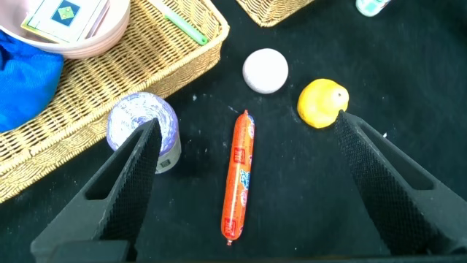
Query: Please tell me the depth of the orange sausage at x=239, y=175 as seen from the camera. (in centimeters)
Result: 30.2
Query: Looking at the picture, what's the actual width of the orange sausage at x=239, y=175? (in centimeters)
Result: 2.9
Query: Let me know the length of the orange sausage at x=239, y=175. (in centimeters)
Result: 17.5
